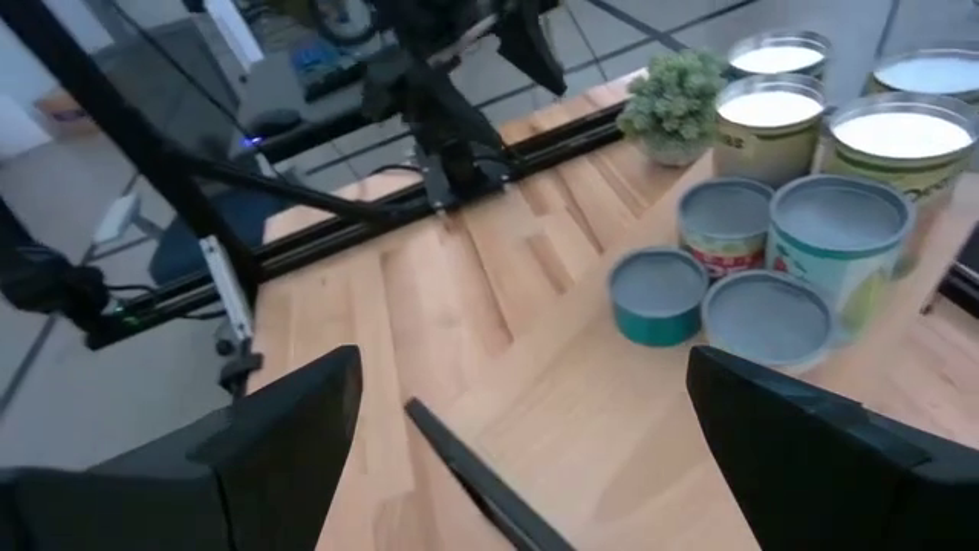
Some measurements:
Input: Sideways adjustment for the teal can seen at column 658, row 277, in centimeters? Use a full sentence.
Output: I need to move sideways to line up with the teal can seen at column 658, row 277, and the move is 11 centimeters to the right.
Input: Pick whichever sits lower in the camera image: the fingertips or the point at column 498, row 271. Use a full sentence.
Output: In the camera image, the fingertips appear lower than the point at column 498, row 271.
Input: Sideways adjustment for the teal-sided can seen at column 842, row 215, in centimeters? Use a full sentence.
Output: I need to move sideways to line up with the teal-sided can seen at column 842, row 215, and the move is 19 centimeters to the right.
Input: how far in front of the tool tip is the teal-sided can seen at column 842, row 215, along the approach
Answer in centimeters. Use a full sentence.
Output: Counting only the direction the gripper points, the teal-sided can seen at column 842, row 215 is ahead of the jaw tips by 17 centimeters.
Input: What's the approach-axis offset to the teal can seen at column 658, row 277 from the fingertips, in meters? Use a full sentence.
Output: Looking down the gripper's axis, the fingertips are behind the teal can seen at column 658, row 277 by 0.22 meters.
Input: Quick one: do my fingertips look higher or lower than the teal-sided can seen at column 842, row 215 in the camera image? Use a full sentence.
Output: In the camera image, the fingertips appear lower than the teal-sided can seen at column 842, row 215.
